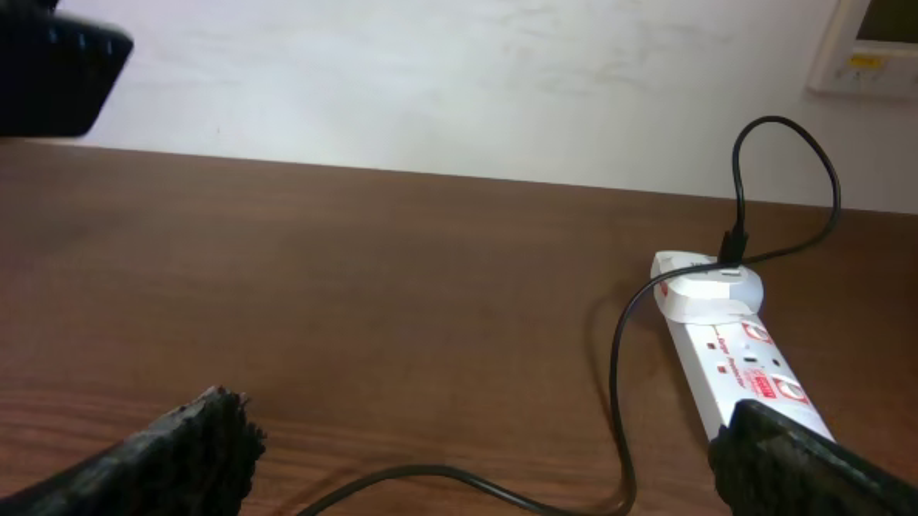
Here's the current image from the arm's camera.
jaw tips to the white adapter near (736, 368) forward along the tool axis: 18.6 cm.
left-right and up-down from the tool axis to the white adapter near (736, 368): Right: 15.7 cm / down: 13.8 cm.
